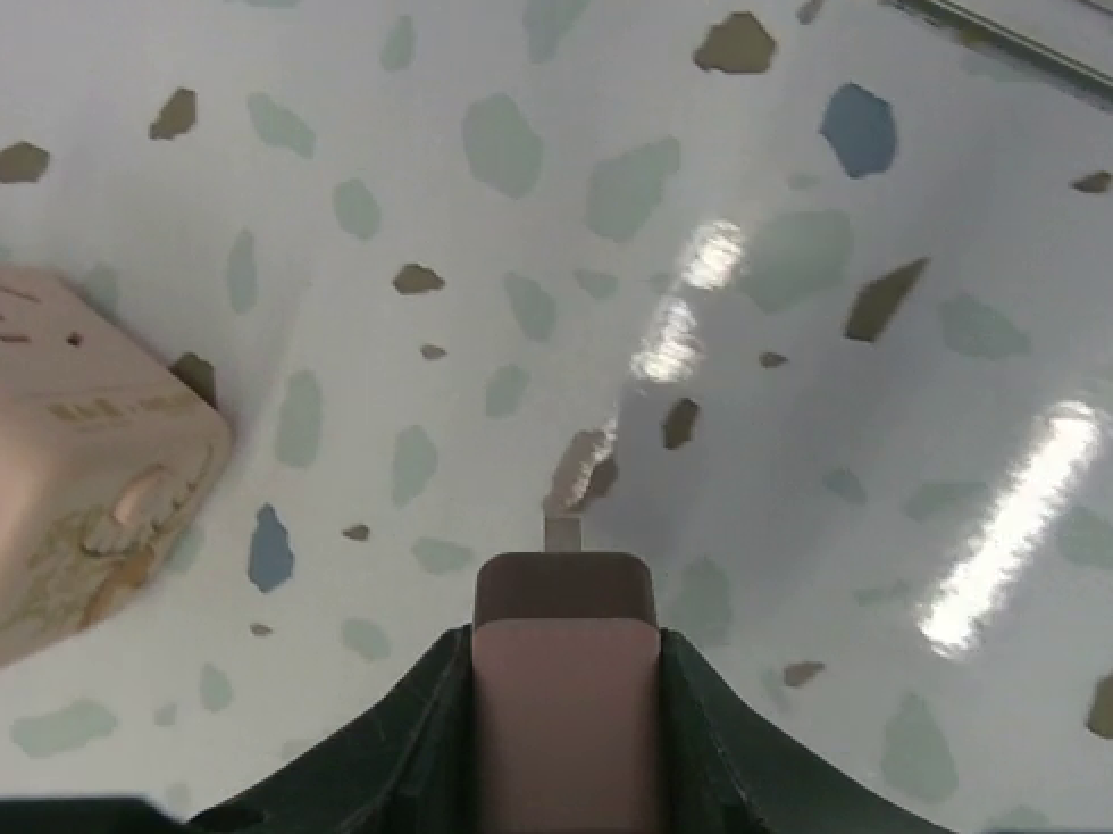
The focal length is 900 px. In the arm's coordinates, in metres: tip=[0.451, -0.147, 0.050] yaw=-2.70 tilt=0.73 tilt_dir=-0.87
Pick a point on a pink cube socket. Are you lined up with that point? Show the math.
Pink cube socket: pixel (3, 476)
Spot straight below the gripper: (568, 655)
Offset right in the picture ≈ -0.087 m
Offset up in the picture ≈ 0.030 m
Picture right, in the arm's axes = (cos(yaw), sin(yaw)) = (cos(-2.70), sin(-2.70)) = (-0.904, -0.427)
Picture up, in the arm's axes = (-sin(yaw), cos(yaw)) = (0.427, -0.904)
Move = offset right * picture right + offset up * picture up = -0.087 * (-0.904, -0.427) + 0.030 * (0.427, -0.904) = (0.091, 0.010) m
New position = tip + move = (0.451, -0.147) + (0.091, 0.010) = (0.542, -0.137) m
Distance to move = sqrt(0.091^2 + 0.010^2) = 0.092 m
Lined up (within 0.02 m)? 0.092 >= 0.02, so no
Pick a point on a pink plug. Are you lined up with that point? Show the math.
Pink plug: pixel (559, 764)
Spot straight below the gripper: (568, 655)
Offset right in the picture ≈ 0.006 m
Offset up in the picture ≈ -0.005 m
Picture right, in the arm's axes = (cos(yaw), sin(yaw)) = (cos(-2.70), sin(-2.70)) = (-0.904, -0.427)
Picture up, in the arm's axes = (-sin(yaw), cos(yaw)) = (0.427, -0.904)
Move = offset right * picture right + offset up * picture up = 0.006 * (-0.904, -0.427) + (-0.005) * (0.427, -0.904) = (-0.008, 0.002) m
New position = tip + move = (0.451, -0.147) + (-0.008, 0.002) = (0.443, -0.145) m
Distance to move = sqrt((-0.008)^2 + 0.002^2) = 0.008 m
Lined up (within 0.02 m)? 0.008 < 0.02, so yes
